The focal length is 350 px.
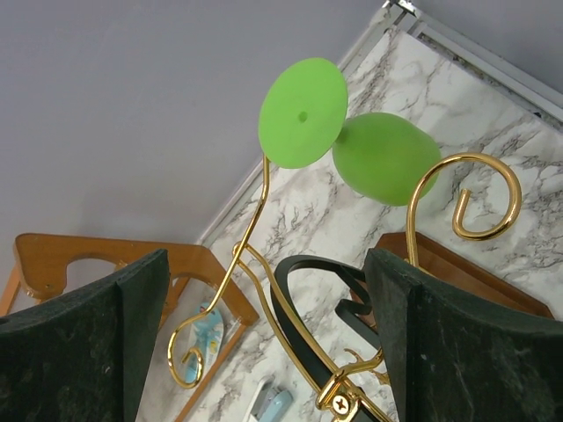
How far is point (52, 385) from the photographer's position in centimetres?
7.1

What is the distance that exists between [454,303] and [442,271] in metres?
0.339

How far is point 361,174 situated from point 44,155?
14.70 inches

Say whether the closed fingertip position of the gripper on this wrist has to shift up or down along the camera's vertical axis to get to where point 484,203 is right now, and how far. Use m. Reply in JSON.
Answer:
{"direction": "up", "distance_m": 0.029}

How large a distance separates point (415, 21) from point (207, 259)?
0.495 metres

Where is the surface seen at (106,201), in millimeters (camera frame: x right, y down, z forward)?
(-261, -16, 507)

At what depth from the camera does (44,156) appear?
16.14 inches

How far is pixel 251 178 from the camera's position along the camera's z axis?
61.3 centimetres

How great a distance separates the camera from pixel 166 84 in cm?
42.5

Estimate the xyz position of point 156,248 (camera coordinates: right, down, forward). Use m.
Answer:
(-0.206, 0.058, 0.561)

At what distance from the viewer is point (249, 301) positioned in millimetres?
579

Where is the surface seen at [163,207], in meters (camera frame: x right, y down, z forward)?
(-0.199, -0.009, 0.574)

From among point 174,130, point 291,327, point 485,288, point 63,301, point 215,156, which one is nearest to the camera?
point 63,301

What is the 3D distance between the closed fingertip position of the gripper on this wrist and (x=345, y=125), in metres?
0.163

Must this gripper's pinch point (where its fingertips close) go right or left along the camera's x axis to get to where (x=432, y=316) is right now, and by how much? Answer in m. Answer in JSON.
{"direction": "right", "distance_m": 0.044}

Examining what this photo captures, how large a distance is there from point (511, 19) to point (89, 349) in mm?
445

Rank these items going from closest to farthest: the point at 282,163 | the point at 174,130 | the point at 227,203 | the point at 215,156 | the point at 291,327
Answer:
the point at 291,327, the point at 282,163, the point at 174,130, the point at 215,156, the point at 227,203

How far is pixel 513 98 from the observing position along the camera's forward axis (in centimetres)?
40.0

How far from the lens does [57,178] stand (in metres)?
0.440

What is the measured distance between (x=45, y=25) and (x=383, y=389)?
0.539 meters

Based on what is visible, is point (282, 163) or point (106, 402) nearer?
point (106, 402)

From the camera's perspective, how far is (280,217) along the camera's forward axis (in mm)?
563

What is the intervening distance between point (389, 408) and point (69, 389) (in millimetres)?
438

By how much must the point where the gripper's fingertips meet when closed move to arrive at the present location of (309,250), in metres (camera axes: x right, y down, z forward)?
(0.046, 0.038, 0.372)

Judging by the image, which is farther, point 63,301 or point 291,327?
point 291,327

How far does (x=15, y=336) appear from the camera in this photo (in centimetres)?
6.3

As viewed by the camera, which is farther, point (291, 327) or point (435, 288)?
point (291, 327)
